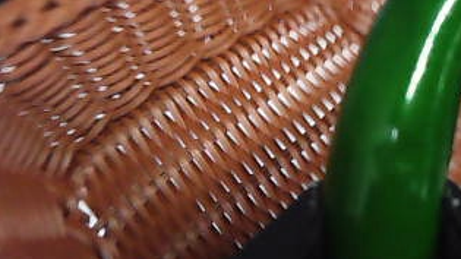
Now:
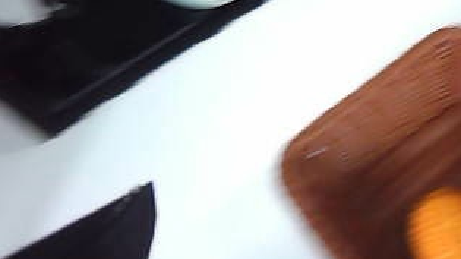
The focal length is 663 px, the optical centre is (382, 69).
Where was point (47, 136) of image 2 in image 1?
out of view
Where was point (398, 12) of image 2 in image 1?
hidden
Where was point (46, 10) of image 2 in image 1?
out of view
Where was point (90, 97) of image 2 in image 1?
out of view
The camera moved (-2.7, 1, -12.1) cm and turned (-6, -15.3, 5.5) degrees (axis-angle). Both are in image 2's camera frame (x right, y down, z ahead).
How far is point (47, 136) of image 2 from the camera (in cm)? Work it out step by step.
In image 1: out of view, so can't triangulate
Depth ≈ 59.9 cm
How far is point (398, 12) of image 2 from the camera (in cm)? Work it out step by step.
In image 1: hidden, so can't triangulate
Depth ≈ 61.3 cm
